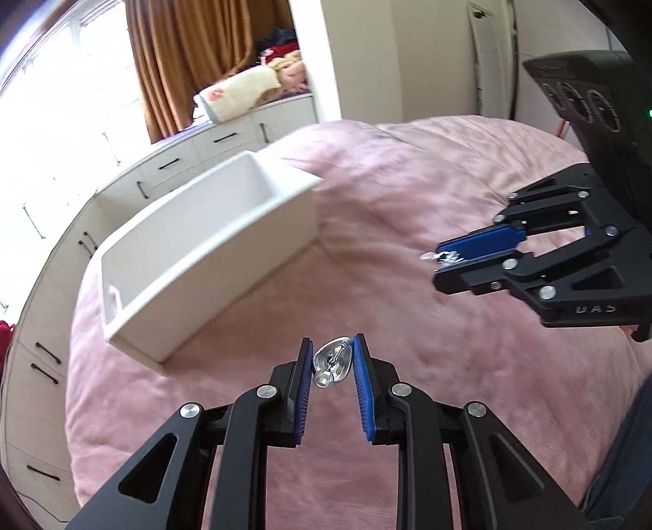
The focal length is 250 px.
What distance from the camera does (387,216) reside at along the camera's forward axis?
1.033ft

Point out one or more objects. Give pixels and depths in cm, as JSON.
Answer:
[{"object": "smooth silver teardrop earring", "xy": [331, 362], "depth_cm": 11.3}]

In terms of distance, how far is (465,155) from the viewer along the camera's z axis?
43.6 cm

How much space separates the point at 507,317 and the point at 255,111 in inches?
56.81

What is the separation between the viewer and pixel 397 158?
1.169 ft

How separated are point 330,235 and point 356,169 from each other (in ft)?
0.42

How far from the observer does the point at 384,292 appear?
271mm

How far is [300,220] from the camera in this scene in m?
0.30

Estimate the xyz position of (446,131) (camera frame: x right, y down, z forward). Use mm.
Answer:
(360, -460, 606)

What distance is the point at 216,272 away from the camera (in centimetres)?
24.5

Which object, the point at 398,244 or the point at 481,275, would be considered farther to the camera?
the point at 398,244

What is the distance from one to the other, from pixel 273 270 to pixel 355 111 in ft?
3.62

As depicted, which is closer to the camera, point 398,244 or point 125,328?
point 125,328

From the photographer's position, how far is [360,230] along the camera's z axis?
326mm

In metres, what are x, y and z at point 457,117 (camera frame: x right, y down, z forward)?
(0.482, -0.616, 0.700)

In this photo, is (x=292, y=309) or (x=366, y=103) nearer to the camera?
(x=292, y=309)

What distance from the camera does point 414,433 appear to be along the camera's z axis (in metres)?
0.05

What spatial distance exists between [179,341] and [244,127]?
1317 millimetres
